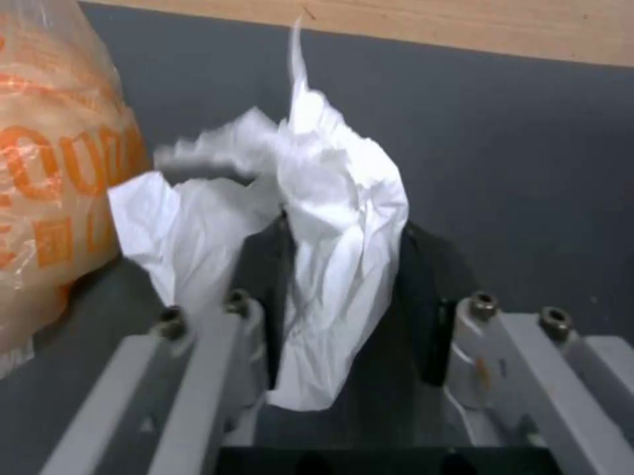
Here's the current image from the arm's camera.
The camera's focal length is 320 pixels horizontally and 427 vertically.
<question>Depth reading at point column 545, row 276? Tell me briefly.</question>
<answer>Roughly 12.9 centimetres from the viewpoint.</answer>
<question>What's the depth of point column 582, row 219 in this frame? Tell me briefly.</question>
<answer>Somewhere near 14.4 centimetres.</answer>
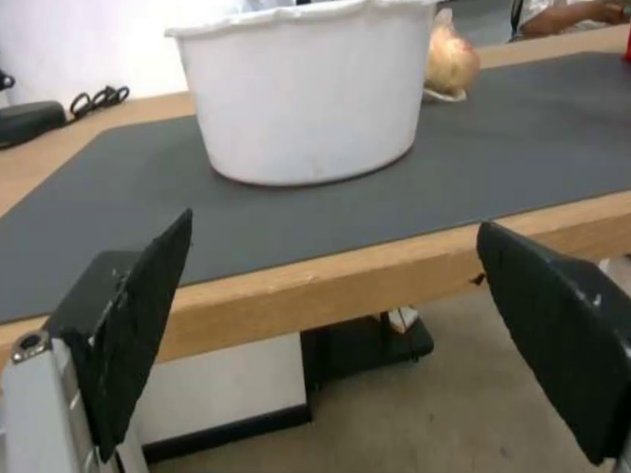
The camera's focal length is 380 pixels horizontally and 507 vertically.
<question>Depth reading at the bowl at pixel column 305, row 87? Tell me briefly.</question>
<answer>Roughly 24.0 centimetres from the viewpoint.</answer>
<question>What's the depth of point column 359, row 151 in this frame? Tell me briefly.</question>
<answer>Somewhere near 27.0 centimetres.</answer>
